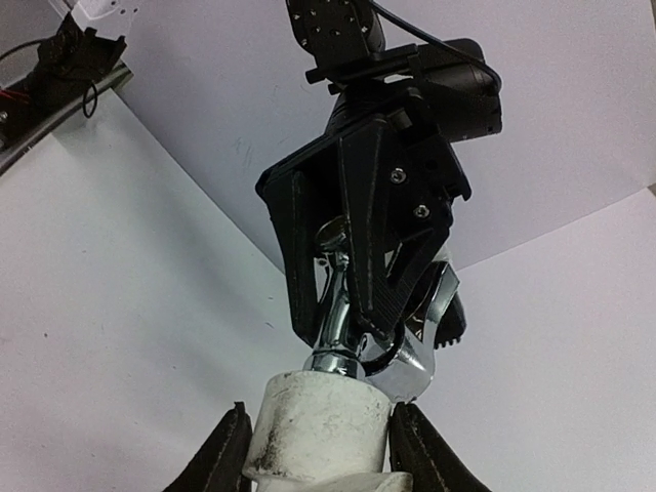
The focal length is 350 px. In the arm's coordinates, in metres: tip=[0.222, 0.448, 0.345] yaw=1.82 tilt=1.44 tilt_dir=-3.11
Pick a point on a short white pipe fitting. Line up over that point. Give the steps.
Short white pipe fitting: pixel (322, 421)
Spot straight below the gripper: (18, 444)
Gap right in the picture ≈ -0.018 m, after correcting for the viewing angle (in raw pixels, the point is right of the landing spot)
Gap up in the picture ≈ -0.008 m, after correcting for the viewing angle (in raw pixels, the point is above the landing spot)
Picture right, in the arm's axes = (cos(yaw), sin(yaw)) = (cos(1.82), sin(1.82)) = (-0.247, 0.969)
Picture up, in the arm's axes = (-sin(yaw), cos(yaw)) = (-0.969, -0.247)
Move = gap right × picture right + gap up × picture up = -0.018 × (-0.247, 0.969) + (-0.008) × (-0.969, -0.247) = (0.012, -0.015) m
Goal = tip + move = (0.222, 0.448) + (0.012, -0.015) = (0.234, 0.433) m
Length of the move = √(0.012² + (-0.015)²) = 0.019 m
Lined up before the move (within 0.02 m)? 0.019 < 0.02, so yes
